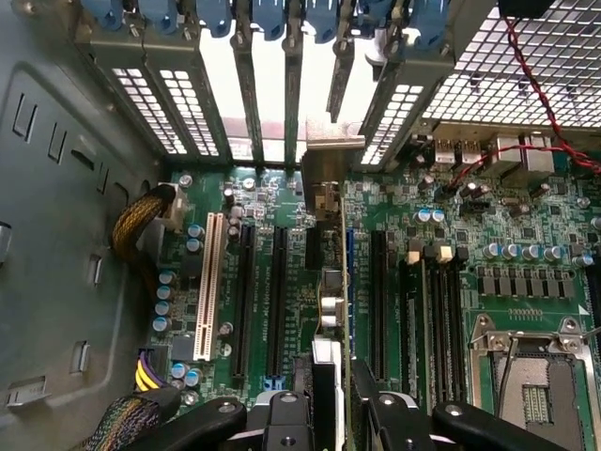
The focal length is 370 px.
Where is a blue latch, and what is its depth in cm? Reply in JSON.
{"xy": [160, 14], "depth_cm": 13.4}
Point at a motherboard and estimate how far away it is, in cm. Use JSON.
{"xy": [474, 282], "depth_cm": 23.5}
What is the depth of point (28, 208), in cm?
12.4
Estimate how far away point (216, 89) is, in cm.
17.1
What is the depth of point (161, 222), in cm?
22.0
